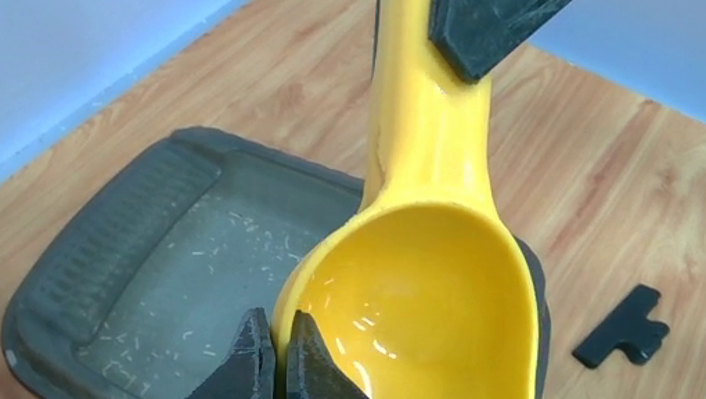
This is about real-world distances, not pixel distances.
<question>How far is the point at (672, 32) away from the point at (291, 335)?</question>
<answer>72.0cm.</answer>
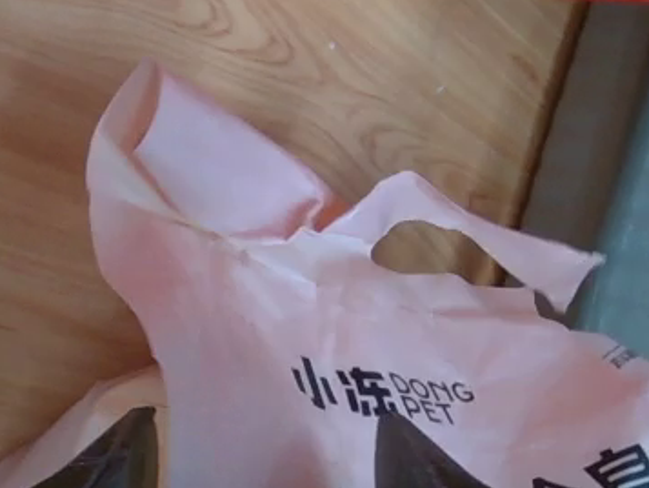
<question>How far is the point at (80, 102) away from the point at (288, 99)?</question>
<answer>8.5cm.</answer>
